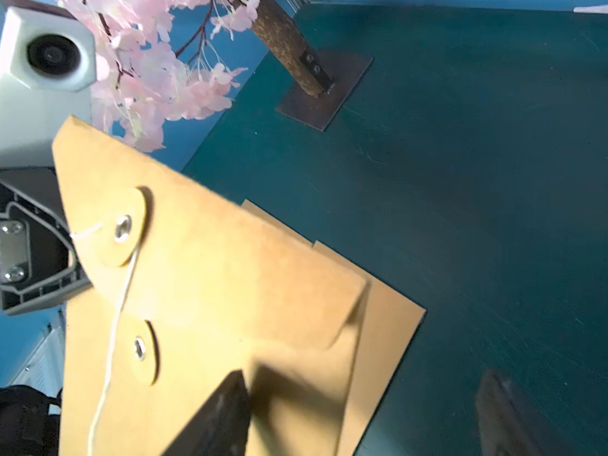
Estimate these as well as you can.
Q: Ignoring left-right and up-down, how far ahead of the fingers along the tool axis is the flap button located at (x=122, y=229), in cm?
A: 4.3 centimetres more.
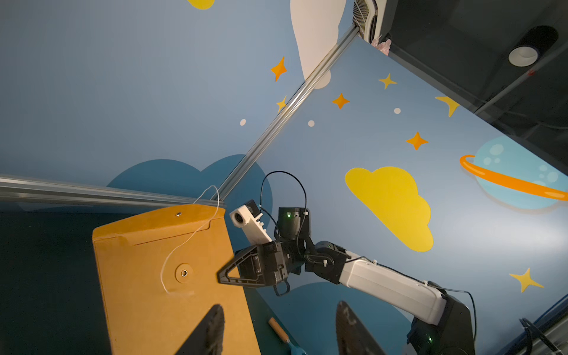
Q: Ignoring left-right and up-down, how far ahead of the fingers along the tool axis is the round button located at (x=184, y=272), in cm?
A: 13.7 centimetres more.
